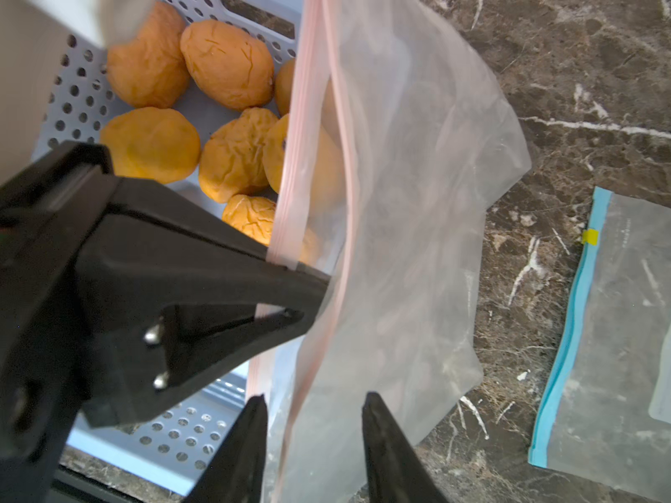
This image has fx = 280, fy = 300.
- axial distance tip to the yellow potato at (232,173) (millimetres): 173
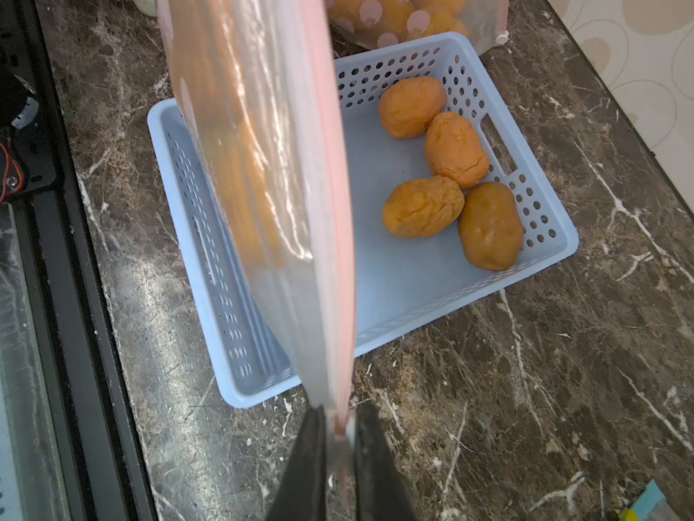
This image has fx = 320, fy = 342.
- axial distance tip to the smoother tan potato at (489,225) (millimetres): 235
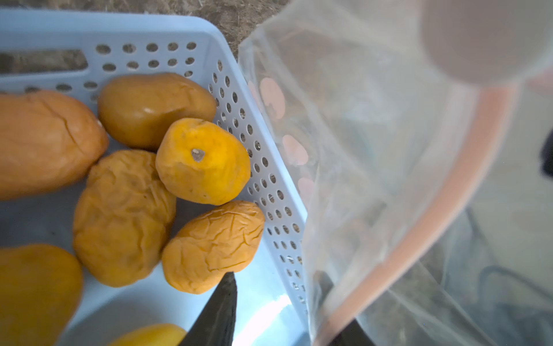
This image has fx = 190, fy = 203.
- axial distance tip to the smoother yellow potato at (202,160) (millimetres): 47
